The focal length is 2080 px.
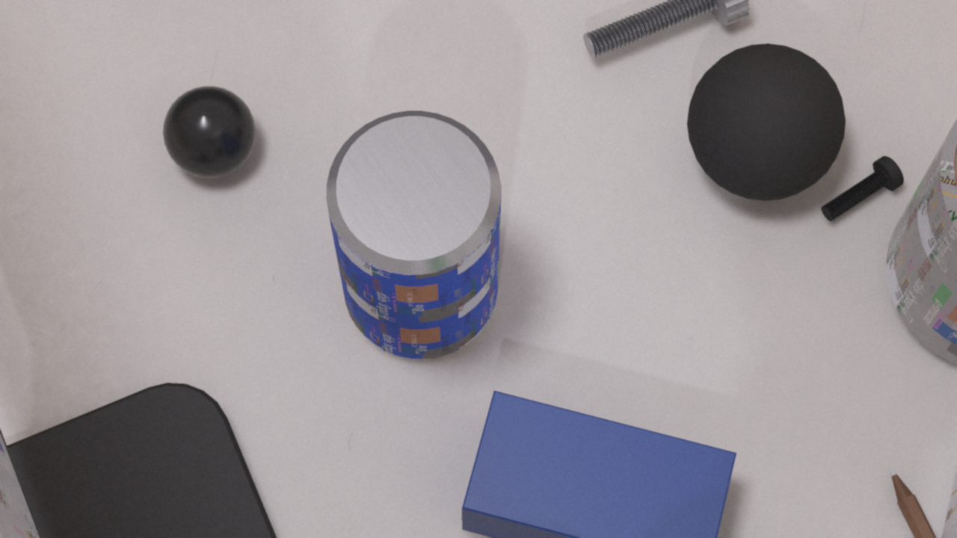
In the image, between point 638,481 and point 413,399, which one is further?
point 413,399

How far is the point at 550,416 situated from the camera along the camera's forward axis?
0.835 meters

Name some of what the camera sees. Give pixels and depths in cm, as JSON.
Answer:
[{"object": "can", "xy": [416, 232], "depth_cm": 77.5}, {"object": "ball", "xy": [766, 122], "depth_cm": 85.3}]

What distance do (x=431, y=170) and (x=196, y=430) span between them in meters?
0.166

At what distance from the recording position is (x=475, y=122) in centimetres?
92.2

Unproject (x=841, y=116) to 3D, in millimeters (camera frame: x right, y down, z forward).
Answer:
(152, -64, 871)

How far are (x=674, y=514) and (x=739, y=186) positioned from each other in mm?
145

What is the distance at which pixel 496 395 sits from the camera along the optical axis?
83.7cm

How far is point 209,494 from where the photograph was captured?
857 millimetres

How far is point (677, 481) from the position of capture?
826 millimetres

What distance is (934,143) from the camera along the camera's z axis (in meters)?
0.919

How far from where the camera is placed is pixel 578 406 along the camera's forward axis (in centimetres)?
88.0

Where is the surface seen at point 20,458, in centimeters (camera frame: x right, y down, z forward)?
(-18.9, 7.8, 86.2)

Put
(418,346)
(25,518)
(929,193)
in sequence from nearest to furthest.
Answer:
1. (25,518)
2. (929,193)
3. (418,346)

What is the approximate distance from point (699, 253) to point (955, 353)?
11.6 cm

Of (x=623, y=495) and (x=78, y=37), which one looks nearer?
(x=623, y=495)

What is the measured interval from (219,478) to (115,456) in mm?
44

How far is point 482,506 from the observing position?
2.700ft
